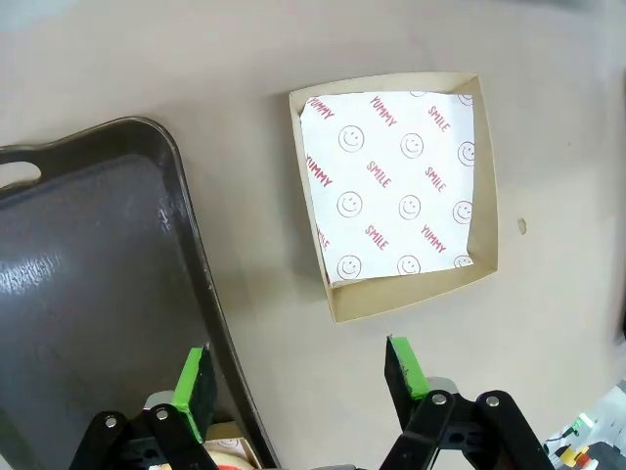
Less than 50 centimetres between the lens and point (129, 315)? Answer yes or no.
Yes
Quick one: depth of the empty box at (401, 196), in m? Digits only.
0.242
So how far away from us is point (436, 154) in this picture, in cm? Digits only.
23.9
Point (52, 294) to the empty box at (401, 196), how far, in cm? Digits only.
26.1
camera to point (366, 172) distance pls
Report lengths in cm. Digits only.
23.4
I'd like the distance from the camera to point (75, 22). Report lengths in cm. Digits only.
17.3
